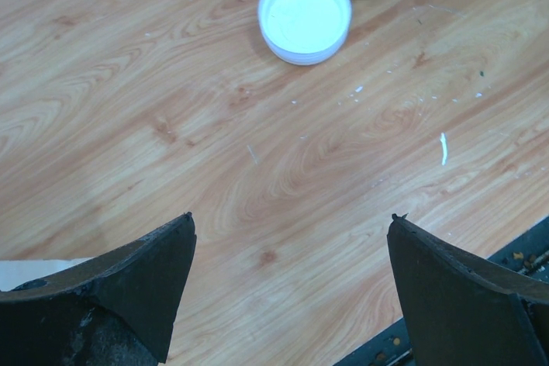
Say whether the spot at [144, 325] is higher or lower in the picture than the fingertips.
Lower
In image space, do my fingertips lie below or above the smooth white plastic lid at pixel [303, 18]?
Below
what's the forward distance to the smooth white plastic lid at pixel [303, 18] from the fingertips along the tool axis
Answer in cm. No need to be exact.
Around 27 cm
